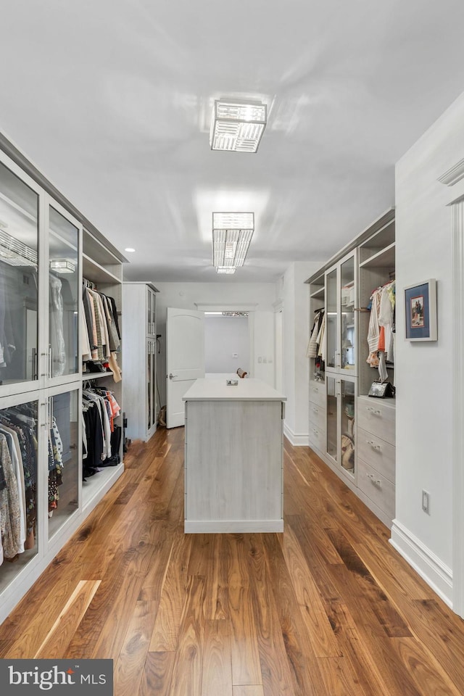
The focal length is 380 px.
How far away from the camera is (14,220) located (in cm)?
183

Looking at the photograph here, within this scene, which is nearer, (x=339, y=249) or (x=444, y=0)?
(x=444, y=0)

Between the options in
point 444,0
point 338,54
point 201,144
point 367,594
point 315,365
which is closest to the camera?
point 444,0

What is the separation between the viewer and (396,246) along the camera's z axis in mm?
2387

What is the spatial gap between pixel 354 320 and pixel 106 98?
8.06 feet

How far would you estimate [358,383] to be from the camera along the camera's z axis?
319 centimetres

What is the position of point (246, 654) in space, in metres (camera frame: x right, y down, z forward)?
(0.06, 1.22, 1.49)

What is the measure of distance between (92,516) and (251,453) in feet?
4.28

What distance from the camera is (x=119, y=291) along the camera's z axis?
12.3ft

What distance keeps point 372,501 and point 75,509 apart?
2153 mm

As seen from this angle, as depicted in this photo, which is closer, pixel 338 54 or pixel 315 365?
pixel 338 54

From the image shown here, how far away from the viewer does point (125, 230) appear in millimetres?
3877

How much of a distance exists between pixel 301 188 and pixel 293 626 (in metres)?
2.74

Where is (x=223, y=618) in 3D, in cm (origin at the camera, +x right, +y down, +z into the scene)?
(-4, 122, 170)

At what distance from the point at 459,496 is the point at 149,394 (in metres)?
4.41

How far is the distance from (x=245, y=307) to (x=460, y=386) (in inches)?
198

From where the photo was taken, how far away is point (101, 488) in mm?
3139

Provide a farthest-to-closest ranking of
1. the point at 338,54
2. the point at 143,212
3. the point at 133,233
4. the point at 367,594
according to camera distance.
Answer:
the point at 133,233 → the point at 143,212 → the point at 367,594 → the point at 338,54

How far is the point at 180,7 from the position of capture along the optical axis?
4.40ft

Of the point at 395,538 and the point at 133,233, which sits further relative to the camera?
the point at 133,233

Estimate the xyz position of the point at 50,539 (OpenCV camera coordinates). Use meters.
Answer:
(-1.05, 1.11, 2.16)

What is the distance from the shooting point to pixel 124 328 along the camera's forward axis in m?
5.27

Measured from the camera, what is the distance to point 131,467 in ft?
13.1
